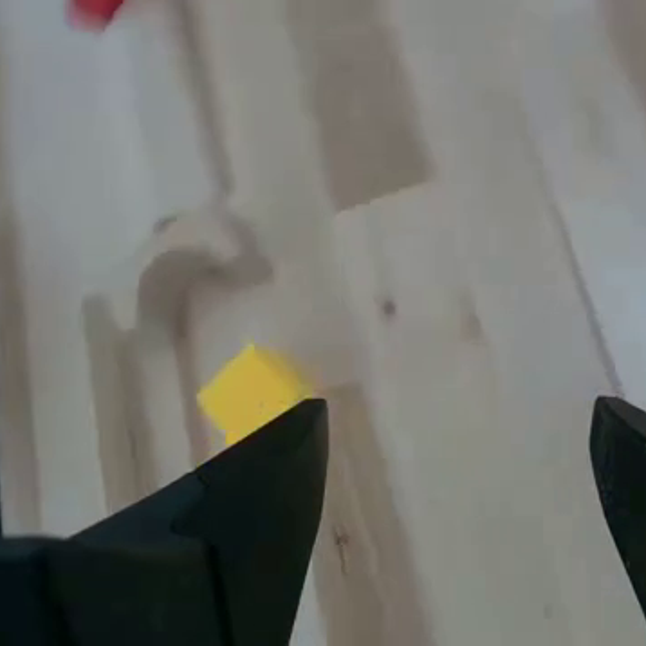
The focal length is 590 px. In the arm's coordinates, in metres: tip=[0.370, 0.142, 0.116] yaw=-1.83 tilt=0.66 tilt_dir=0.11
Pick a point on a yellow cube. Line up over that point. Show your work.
Yellow cube: pixel (257, 387)
Spot straight below the gripper: (520, 450)
Offset right in the picture ≈ -0.092 m
Offset up in the picture ≈ 0.022 m
Picture right, in the arm's axes = (cos(yaw), sin(yaw)) = (cos(-1.83), sin(-1.83)) = (-0.256, -0.967)
Picture up, in the arm's axes = (-sin(yaw), cos(yaw)) = (0.967, -0.256)
Move = offset right × picture right + offset up × picture up = -0.092 × (-0.256, -0.967) + 0.022 × (0.967, -0.256) = (0.045, 0.083) m
Goal = tip + move = (0.370, 0.142) + (0.045, 0.083) = (0.415, 0.225) m
Distance to move = √(0.045² + 0.083²) = 0.094 m
Lined up before moving (within 0.02 m)? 0.094 ≥ 0.02, so no
